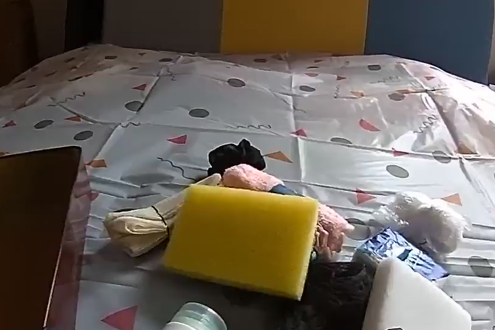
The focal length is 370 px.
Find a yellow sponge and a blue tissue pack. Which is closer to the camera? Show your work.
Yellow sponge: at (231, 236), depth ≈ 25.8 cm
Blue tissue pack: at (386, 244), depth ≈ 29.1 cm
Comparison: 25.8 < 29.1
Closer to the camera: yellow sponge
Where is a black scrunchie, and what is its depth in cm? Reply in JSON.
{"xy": [227, 156], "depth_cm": 35.7}
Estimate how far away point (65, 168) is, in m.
0.356
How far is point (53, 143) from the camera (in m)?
0.467
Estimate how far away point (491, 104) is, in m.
0.538
